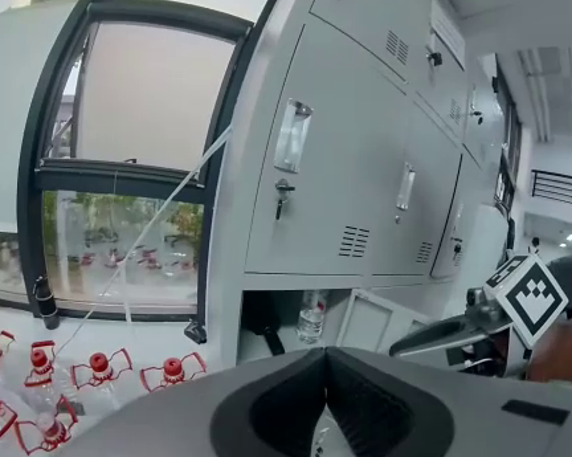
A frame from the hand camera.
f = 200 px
Q1. What's the depth to the surface at (433,198)? A rough figure will do. Reply in plain English.
A1. 19 inches.

Q2. What's the distance to the surface at (290,155) from the camera position? A rough figure will do. Reply in plain English.
A2. I'd estimate 12 inches.

Q3. What's the depth to the surface at (333,184)? A rough figure will do. Reply in plain English.
A3. It's roughly 14 inches from the lens.

Q4. Is the surface at (318,135) farther from the camera than the surface at (142,289), or is it the other way around? Reply in plain English.
A4. The more distant is the surface at (142,289).

Q5. From the camera's point of view, is the surface at (432,237) or the surface at (411,322) farther away? Reply in plain English.
A5. The surface at (432,237) is deeper.

Q6. Using depth, how far is the surface at (142,289) from the surface at (411,322)? A rough figure will do. Reply in plain English.
A6. Straight line: 50 inches.

